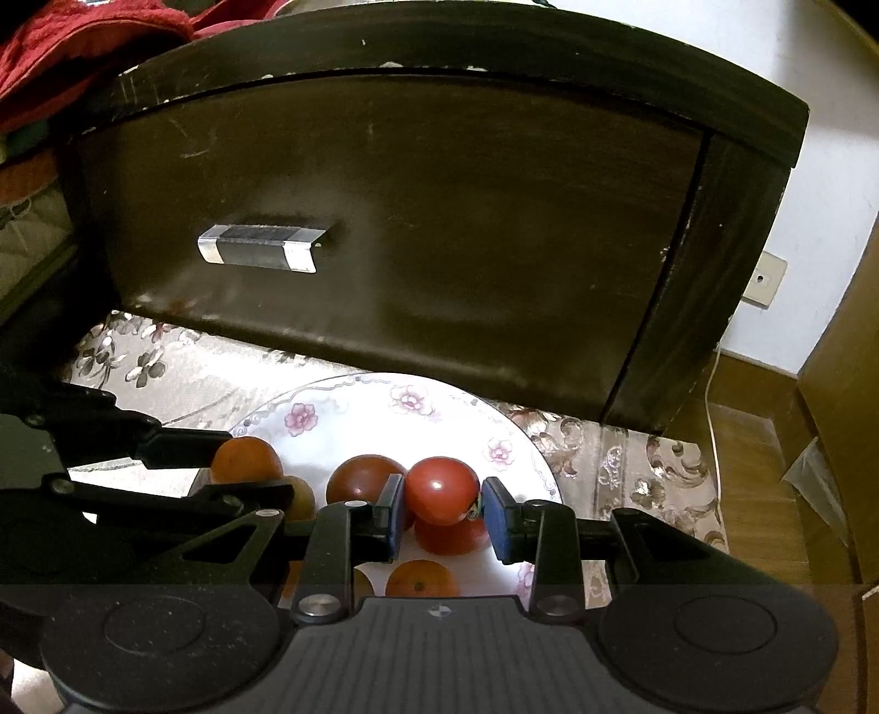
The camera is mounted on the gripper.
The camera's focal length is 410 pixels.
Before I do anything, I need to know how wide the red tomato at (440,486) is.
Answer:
0.025 m
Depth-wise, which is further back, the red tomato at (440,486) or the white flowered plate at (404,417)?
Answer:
The white flowered plate
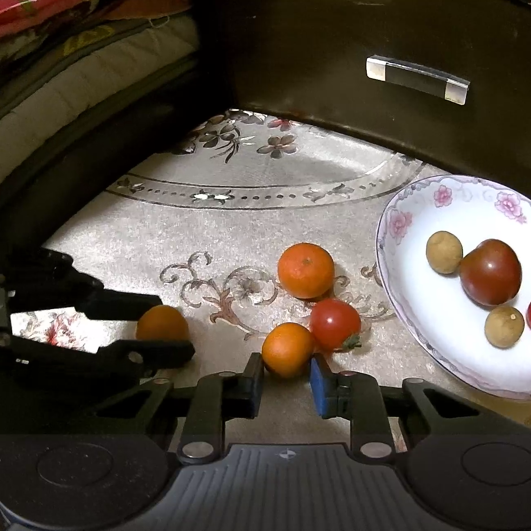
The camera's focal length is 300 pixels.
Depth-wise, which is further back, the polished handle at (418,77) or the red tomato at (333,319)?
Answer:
The polished handle
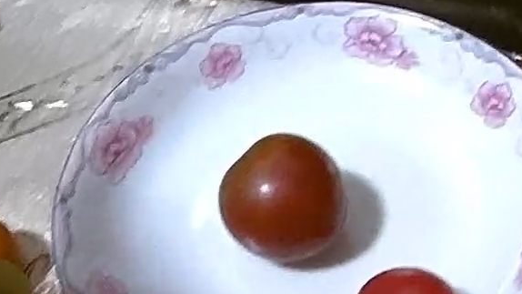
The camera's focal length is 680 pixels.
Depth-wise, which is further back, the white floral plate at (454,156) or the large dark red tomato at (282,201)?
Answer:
The white floral plate
